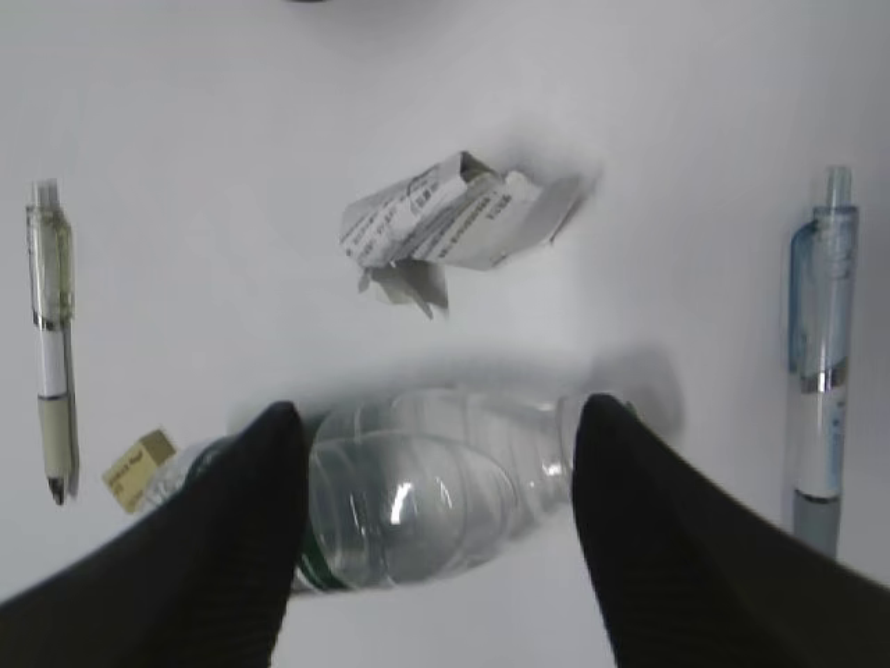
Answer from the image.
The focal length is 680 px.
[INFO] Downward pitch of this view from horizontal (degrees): 65
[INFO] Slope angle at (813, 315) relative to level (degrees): 13
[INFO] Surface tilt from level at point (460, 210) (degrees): 68
